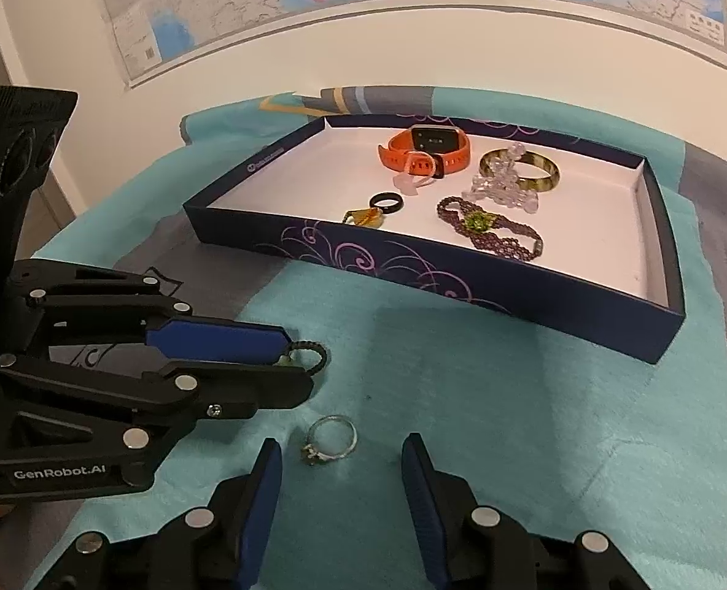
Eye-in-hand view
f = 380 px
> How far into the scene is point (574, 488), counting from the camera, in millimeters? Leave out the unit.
100
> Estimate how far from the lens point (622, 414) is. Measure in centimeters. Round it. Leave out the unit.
12
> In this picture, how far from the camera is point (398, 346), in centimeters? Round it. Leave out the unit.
16
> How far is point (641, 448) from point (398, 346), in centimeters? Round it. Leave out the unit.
11
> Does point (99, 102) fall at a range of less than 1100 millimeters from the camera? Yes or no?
yes
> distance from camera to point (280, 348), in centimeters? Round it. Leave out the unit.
15
